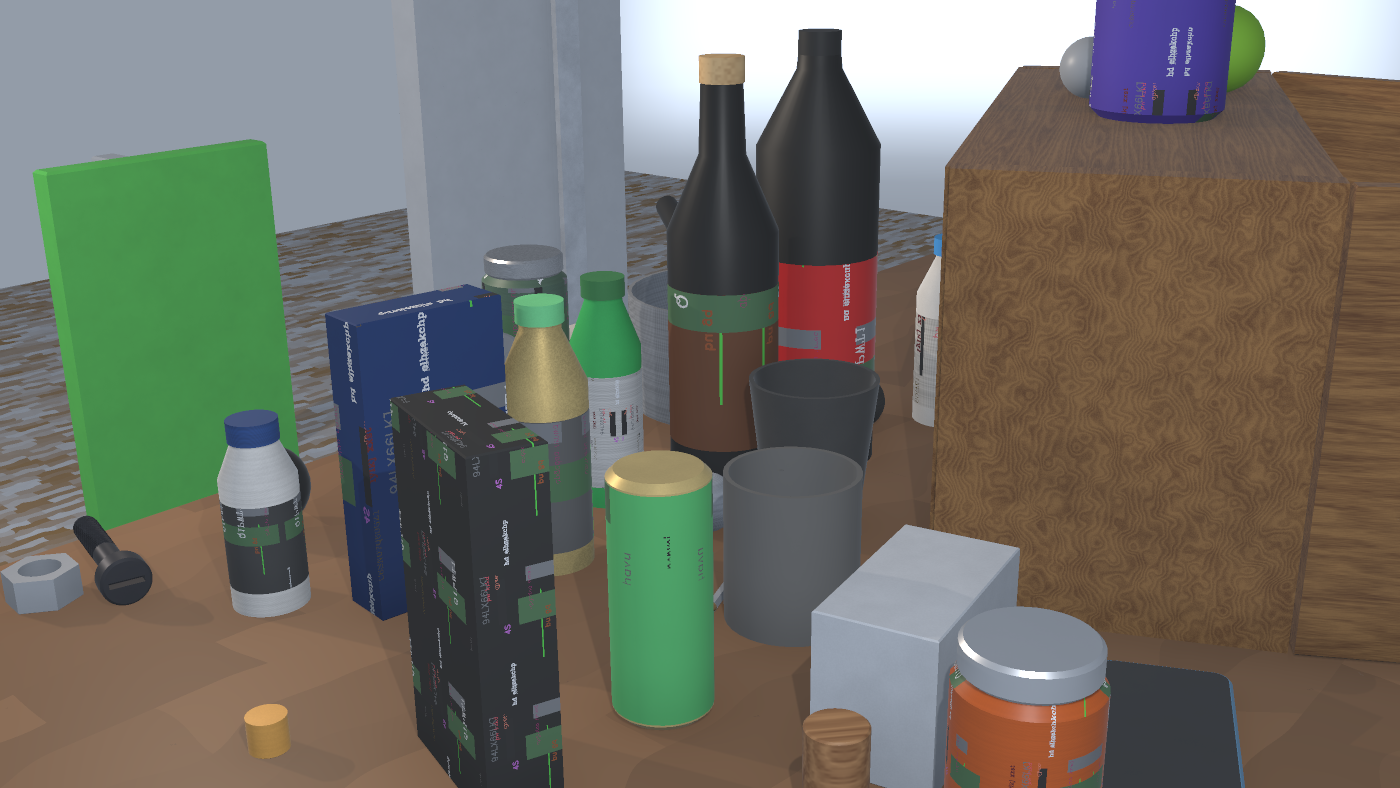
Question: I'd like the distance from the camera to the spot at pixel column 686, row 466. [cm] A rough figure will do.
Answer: The depth is 71 centimeters.

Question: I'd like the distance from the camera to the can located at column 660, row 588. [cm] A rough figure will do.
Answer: The depth is 71 centimeters.

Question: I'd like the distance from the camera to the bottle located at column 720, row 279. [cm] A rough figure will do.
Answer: The depth is 96 centimeters.

